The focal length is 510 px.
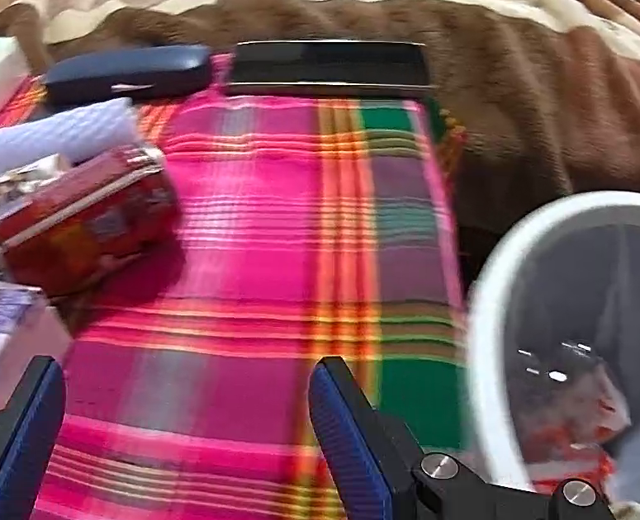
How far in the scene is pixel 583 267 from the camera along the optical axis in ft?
0.889

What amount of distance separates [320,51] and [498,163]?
253mm

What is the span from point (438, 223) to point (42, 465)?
212mm

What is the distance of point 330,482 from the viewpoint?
6.37 inches

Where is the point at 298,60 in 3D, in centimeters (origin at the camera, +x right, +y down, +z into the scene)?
(-1.1, -15.0, 36.8)

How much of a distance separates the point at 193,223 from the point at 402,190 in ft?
0.368

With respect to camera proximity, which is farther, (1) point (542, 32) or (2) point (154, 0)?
(2) point (154, 0)

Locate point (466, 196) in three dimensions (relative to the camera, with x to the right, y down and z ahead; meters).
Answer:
(0.167, -0.068, 0.552)

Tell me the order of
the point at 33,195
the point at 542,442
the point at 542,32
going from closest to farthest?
the point at 33,195 < the point at 542,442 < the point at 542,32

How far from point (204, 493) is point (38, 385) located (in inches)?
3.41

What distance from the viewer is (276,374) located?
0.630 feet

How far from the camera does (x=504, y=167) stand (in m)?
0.530

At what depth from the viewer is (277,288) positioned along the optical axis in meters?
0.223

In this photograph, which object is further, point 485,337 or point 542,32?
point 542,32

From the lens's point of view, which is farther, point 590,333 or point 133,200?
point 590,333

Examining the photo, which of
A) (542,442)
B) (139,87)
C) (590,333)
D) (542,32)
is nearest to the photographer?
(542,442)

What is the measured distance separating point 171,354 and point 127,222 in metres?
0.059

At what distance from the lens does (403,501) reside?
0.076 m

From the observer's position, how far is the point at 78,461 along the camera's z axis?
160mm

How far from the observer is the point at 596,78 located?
1.718 ft

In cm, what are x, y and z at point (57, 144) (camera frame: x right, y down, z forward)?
(-15.9, -7.2, 27.8)

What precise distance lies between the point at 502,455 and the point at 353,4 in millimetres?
546

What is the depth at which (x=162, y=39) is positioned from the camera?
50.5cm
